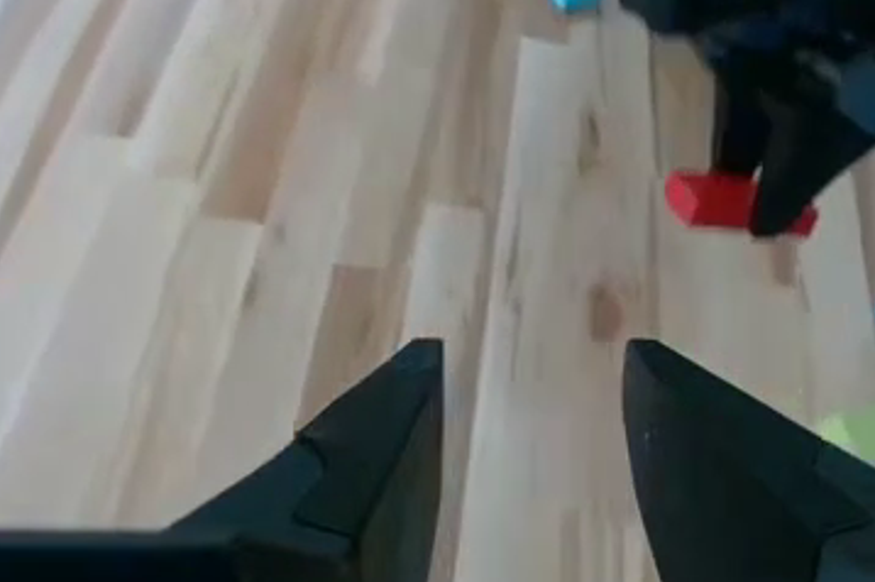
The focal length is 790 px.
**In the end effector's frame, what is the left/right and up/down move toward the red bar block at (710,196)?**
right: 8.5 cm and down: 3.8 cm

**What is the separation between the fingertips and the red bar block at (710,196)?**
23.3 cm

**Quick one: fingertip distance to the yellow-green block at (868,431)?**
33.6 cm

